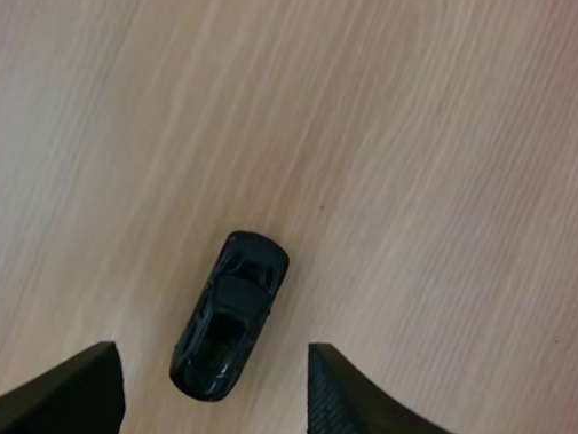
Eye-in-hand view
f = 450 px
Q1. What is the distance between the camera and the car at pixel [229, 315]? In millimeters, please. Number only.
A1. 180

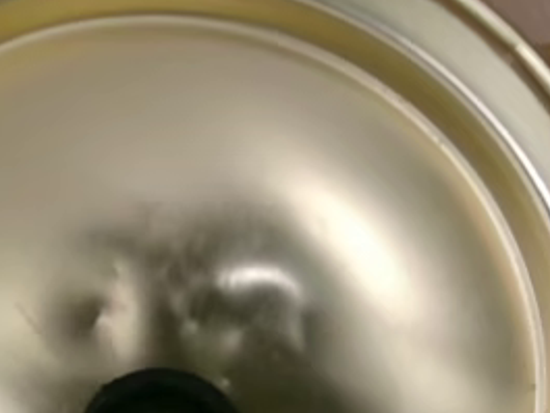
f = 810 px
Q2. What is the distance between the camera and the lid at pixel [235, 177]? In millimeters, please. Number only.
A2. 137

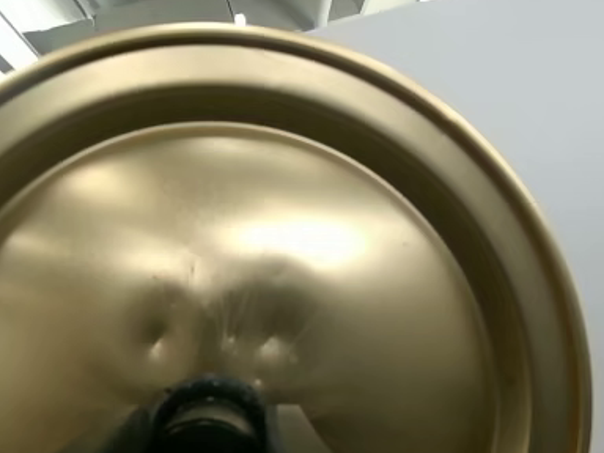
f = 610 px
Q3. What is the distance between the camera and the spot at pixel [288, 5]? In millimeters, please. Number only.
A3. 3607

